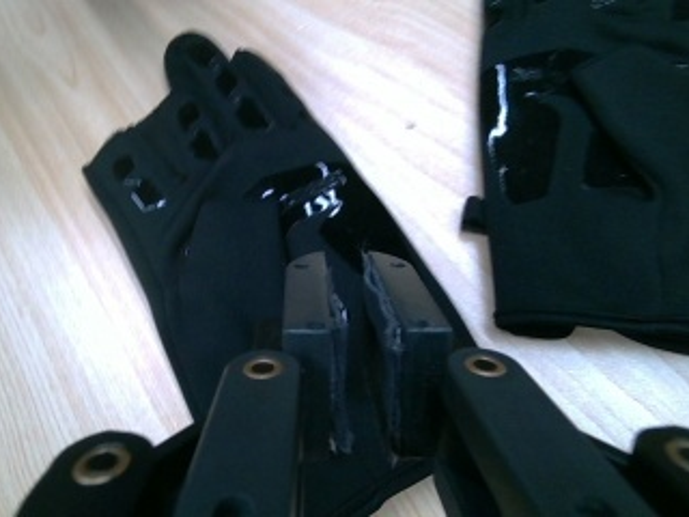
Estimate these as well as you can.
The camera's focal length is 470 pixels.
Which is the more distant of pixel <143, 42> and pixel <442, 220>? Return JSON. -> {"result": "pixel <143, 42>"}
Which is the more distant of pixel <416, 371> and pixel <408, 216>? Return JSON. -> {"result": "pixel <408, 216>"}
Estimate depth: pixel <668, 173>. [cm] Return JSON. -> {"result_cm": 17.8}
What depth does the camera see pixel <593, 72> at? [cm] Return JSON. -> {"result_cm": 19.8}
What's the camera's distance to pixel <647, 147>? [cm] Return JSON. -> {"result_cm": 18.2}
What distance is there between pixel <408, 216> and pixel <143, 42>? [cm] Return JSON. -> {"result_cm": 16.7}
